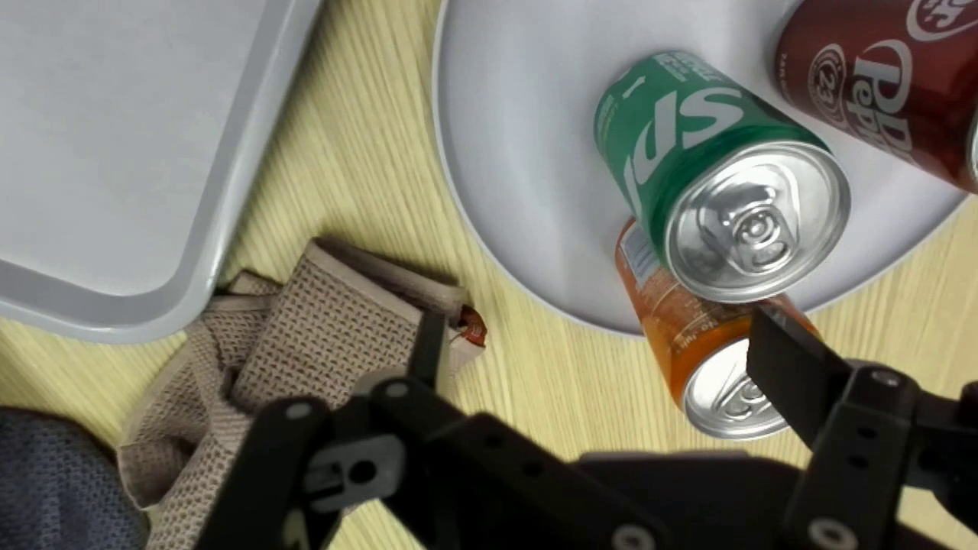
**Question:** I'm trying to figure out if the green Sprite can at (731, 180) or the dark red Dr Pepper can at (874, 56) is closer to the camera. Which?
**Answer:** green Sprite can

**Question:** Find the true width of the green Sprite can at (731, 180). Use cm. Just the number.
**Answer:** 5.2

**Question:** Tell me which of the brown towel and the orange can at (697, 329) is more distant from the lens.
**Answer:** brown towel

